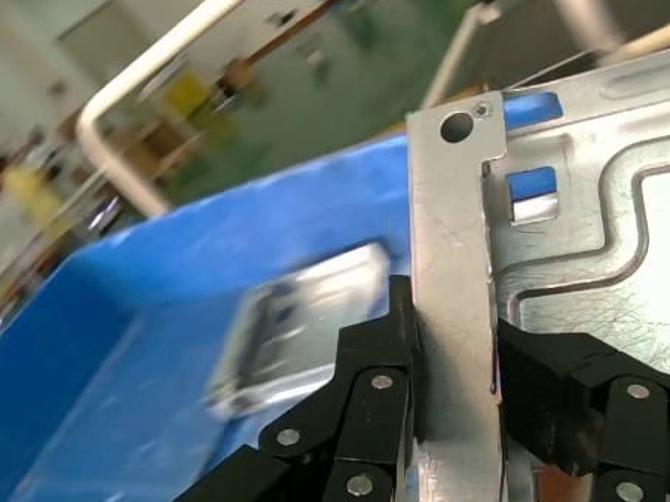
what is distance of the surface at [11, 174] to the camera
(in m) 5.512
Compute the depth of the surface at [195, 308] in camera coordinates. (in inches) 23.7
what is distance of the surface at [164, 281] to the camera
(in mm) 623
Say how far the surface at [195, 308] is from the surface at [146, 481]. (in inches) 7.5
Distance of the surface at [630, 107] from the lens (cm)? 18.7
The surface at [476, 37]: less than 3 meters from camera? yes
